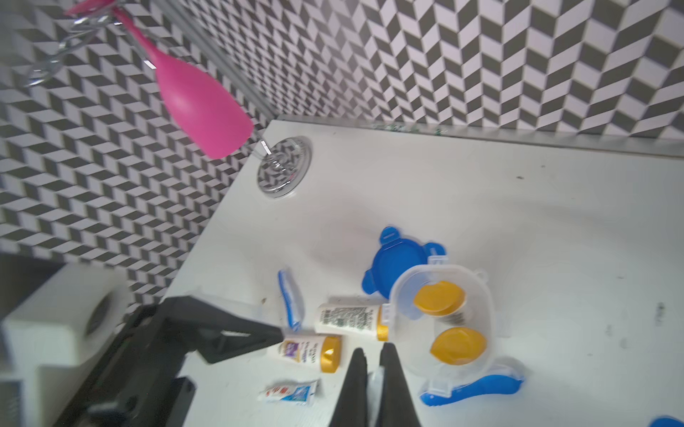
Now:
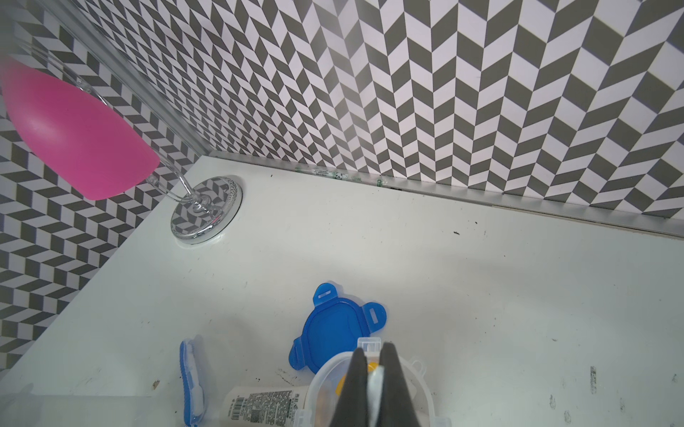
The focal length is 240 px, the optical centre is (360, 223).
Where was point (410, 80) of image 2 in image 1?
[479, 15]
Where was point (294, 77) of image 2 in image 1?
[356, 30]
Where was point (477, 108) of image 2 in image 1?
[554, 37]
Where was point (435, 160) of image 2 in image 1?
[500, 103]
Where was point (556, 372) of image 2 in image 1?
[617, 305]
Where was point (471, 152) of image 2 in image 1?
[543, 89]
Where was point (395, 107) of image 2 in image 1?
[460, 48]
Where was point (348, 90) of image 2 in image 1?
[410, 37]
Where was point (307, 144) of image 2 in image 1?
[366, 99]
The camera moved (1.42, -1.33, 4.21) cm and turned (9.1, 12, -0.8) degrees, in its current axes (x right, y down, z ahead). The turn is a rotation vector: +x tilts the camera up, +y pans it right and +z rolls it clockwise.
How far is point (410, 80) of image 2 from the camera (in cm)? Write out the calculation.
Same point in image 1: (479, 15)
Lens distortion: small, but non-square pixels can throw off triangulation
Depth by eye ≈ 27.5 cm
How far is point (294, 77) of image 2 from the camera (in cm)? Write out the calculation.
Same point in image 1: (356, 30)
Lens distortion: small, but non-square pixels can throw off triangulation
Depth by eye ≈ 34.1 cm
